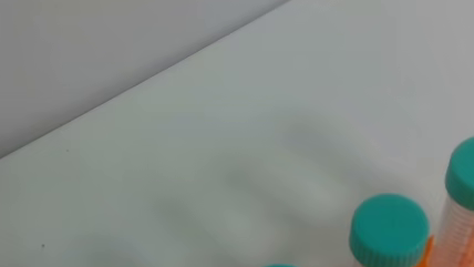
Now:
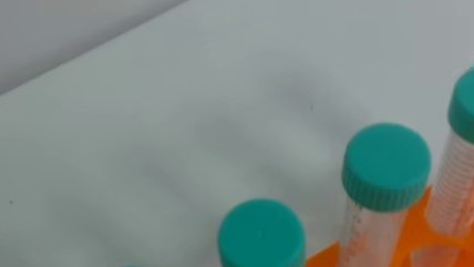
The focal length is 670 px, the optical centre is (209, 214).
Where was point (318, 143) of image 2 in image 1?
[327, 186]
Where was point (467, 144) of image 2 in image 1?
[463, 208]
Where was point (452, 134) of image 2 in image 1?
[449, 199]
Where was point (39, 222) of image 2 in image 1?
[67, 264]
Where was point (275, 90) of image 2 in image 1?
[286, 135]
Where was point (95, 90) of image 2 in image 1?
[117, 136]
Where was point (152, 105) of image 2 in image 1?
[170, 151]
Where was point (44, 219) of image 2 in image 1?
[72, 261]
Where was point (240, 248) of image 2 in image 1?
out of view
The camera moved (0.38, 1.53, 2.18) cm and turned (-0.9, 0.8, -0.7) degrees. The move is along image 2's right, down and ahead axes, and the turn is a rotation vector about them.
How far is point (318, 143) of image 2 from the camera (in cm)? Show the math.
In image 1: (327, 186)
Lens distortion: small
With the camera's turn undone = (327, 186) rotated by (0.9, -0.8, 0.7) degrees = (318, 177)
Parallax in y = 177 − 143 = 34 px
Pixels from centre = 177 − 214 = -37 px
Depth = (focal length × move down − pixels from centre × move ahead) ÷ parallax = (670 × 1.53 − (-37) × 2.18) ÷ 34 = (1025.1 − (-80.66)) ÷ 34 = 1105.76 ÷ 34 = 32.5 cm
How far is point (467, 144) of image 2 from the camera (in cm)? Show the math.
In image 1: (463, 208)
Lens distortion: small
With the camera's turn undone = (463, 208) rotated by (0.9, -0.8, 0.7) degrees = (453, 201)
Parallax in y = 201 − 144 = 57 px
Pixels from centre = 201 − 214 = -13 px
Depth = (focal length × move down − pixels from centre × move ahead) ÷ parallax = (670 × 1.53 − (-13) × 2.18) ÷ 57 = (1025.1 − (-28.34)) ÷ 57 = 1053.44 ÷ 57 = 18.5 cm
